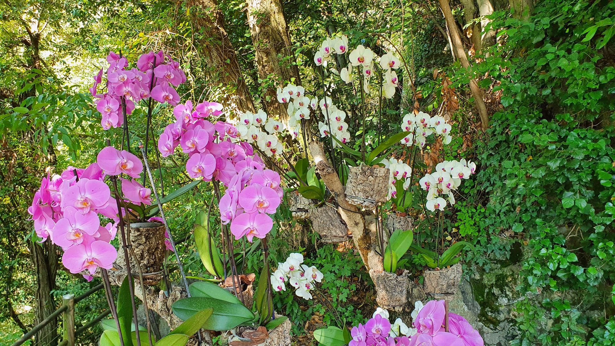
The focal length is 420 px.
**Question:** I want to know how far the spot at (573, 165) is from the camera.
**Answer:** 75.9 inches

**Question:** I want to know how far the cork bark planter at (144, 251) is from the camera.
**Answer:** 32.5 inches

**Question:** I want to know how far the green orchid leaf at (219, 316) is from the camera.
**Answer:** 31.9 inches

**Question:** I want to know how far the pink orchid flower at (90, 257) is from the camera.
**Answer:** 26.0 inches

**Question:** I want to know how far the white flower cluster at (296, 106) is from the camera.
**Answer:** 53.1 inches

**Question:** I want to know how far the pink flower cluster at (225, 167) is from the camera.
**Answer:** 32.7 inches

